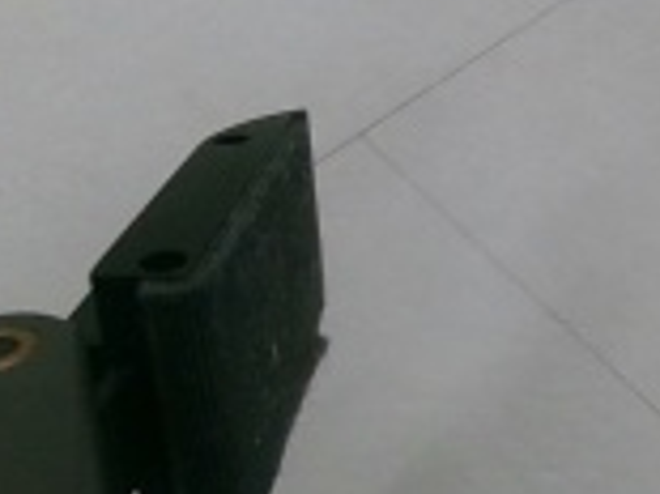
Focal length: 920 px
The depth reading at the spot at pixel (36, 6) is 20.2cm.
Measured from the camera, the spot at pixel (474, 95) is 18.1cm away.
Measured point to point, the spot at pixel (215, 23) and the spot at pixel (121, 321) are 12.9cm apart.
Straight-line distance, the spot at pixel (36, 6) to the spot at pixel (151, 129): 4.2cm.
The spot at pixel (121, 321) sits 7.8cm from the camera.
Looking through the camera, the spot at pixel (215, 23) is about 19.6cm away.
